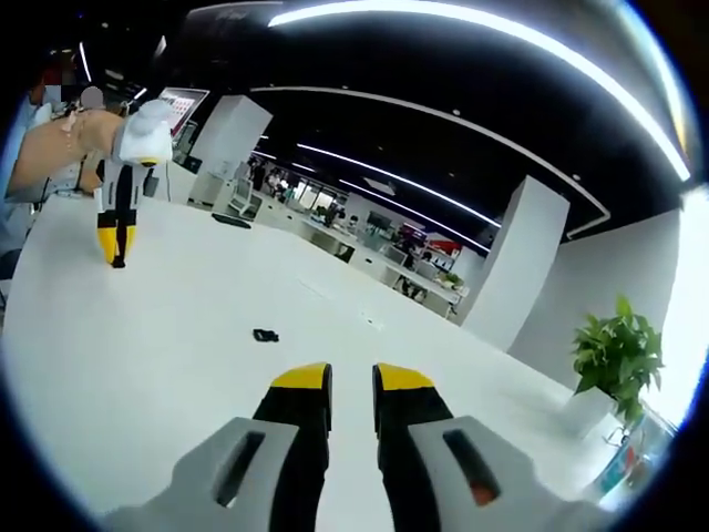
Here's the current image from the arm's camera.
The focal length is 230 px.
**Question:** Depth of the white pillar at x=521, y=277 from the viewer?
**Answer:** Approx. 2.36 metres.

**Question:** Depth of the point at x=320, y=243 from the viewer?
**Answer:** Approx. 3.31 metres.

**Question:** Depth of the point at x=390, y=207 from the viewer?
**Answer:** Approx. 4.71 metres.

**Question:** Depth of the point at x=182, y=147 from the viewer?
**Answer:** Approx. 3.90 metres.

**Question:** Depth of the point at x=534, y=278 from the viewer?
**Answer:** Approx. 2.30 metres.

**Question:** Depth of the point at x=379, y=315 from the viewer?
**Answer:** Approx. 0.64 metres.

**Question:** what depth is the point at x=355, y=166 at
**Answer:** Approx. 4.69 metres.

